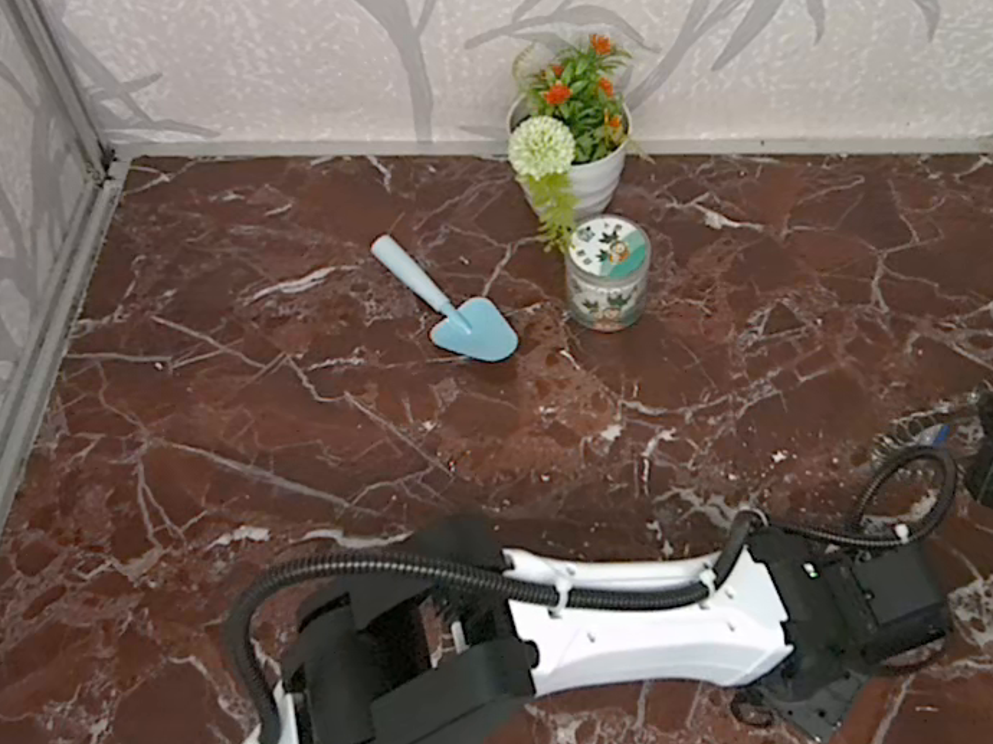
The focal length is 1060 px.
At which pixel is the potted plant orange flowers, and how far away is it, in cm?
(570, 125), 106.0 cm
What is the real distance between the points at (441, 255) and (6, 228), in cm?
45.5
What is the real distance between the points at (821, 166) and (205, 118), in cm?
72.7
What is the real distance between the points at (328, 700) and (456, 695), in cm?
7.2
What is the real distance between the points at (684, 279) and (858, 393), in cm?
21.2
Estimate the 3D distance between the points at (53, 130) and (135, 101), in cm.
9.5
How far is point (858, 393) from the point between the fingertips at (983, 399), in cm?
22.2
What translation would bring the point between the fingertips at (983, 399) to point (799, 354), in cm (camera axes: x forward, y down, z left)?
24.8, -0.9, 8.5
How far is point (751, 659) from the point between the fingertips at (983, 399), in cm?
34.5
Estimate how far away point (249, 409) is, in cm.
102.2
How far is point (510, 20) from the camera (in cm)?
116.1
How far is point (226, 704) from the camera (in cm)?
84.4
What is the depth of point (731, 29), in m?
1.173
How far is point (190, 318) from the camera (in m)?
1.097
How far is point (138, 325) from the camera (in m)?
1.091
